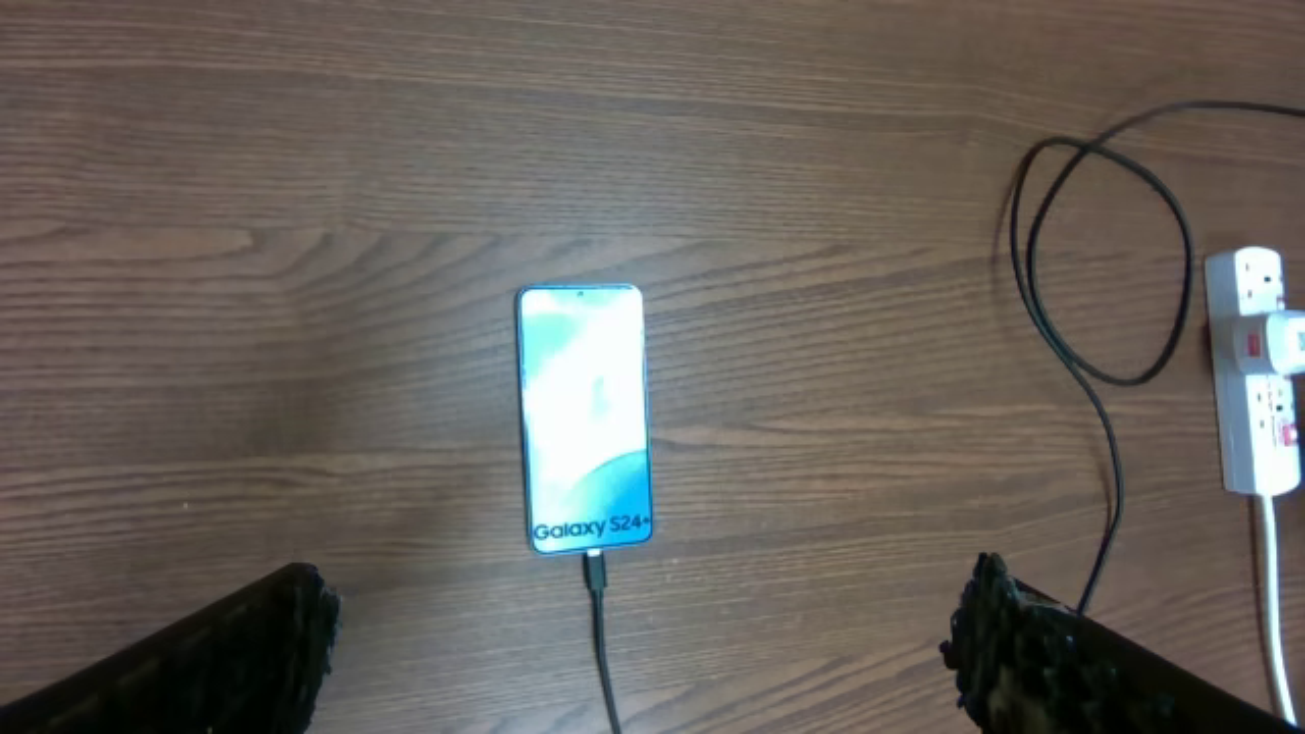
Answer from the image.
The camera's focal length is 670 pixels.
**Question:** If the phone were picked up and set down at the socket, which way would it have moved across the image: left or right?
(A) right
(B) left
**Answer:** A

**Question:** Does the phone have a width below 10 cm?
(A) Yes
(B) No
**Answer:** A

